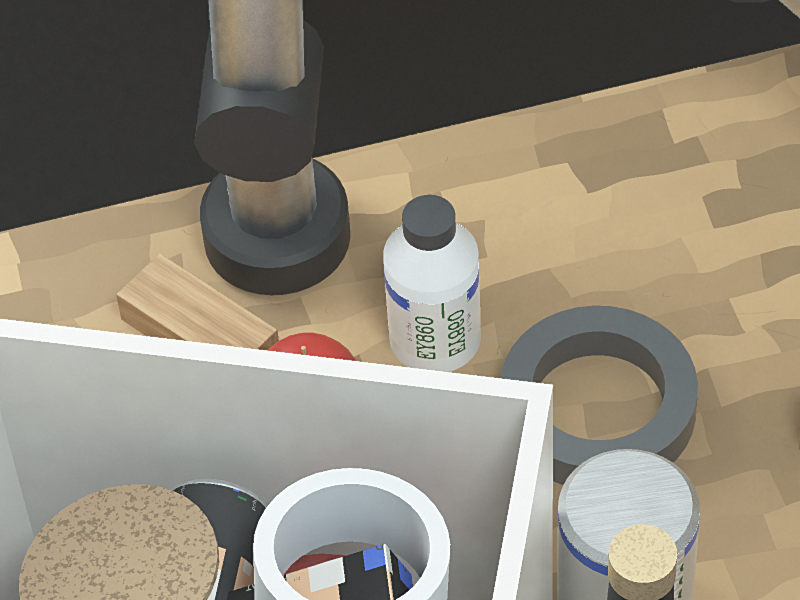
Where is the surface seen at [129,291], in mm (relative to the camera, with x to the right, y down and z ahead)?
(-160, -5, 1718)

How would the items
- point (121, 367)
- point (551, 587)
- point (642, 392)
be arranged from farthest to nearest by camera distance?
1. point (642, 392)
2. point (551, 587)
3. point (121, 367)

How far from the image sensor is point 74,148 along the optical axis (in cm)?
279.6

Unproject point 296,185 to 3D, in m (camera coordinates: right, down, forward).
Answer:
(-0.060, -0.067, 1.695)

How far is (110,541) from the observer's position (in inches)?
57.97

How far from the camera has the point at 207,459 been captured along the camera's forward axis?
1.520 m

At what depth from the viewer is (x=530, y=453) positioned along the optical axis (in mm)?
1406

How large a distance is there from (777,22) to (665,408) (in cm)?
126.5

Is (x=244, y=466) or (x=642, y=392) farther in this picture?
(x=642, y=392)

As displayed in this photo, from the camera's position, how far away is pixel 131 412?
58.92 inches

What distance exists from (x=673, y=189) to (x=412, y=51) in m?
1.097

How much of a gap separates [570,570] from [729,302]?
0.264m

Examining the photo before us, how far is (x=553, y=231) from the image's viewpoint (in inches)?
69.45

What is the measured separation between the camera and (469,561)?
1557 mm

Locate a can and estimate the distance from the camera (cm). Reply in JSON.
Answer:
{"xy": [618, 505], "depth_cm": 151.6}

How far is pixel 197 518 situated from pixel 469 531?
0.500 ft

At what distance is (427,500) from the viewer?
142.8cm

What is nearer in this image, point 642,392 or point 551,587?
point 551,587
